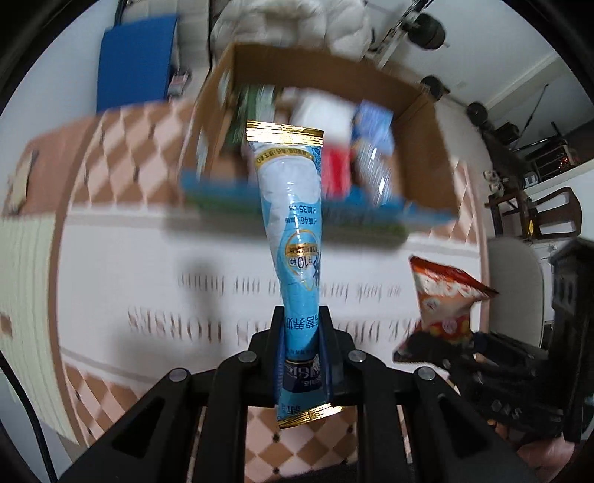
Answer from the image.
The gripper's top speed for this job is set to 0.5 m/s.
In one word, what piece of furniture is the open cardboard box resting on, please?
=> Table
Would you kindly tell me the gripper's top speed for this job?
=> The gripper's top speed is 0.5 m/s.
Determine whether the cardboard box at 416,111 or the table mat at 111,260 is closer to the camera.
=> table mat
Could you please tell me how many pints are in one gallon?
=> Eight pints
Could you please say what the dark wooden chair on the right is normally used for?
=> Sitting on
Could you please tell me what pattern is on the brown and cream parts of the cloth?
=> Diamond checks
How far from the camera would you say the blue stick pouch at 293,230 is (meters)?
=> 0.108
